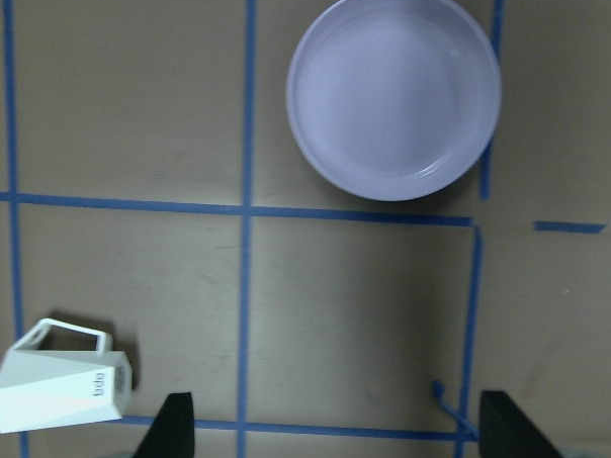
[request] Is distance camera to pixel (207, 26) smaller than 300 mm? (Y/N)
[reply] N.
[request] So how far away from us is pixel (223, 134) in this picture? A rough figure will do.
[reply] The estimated depth of pixel (223, 134) from the camera is 472 mm.
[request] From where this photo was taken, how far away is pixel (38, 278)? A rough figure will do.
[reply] From the viewpoint of this photo, pixel (38, 278) is 494 mm away.
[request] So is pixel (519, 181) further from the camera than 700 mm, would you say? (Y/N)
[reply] N.
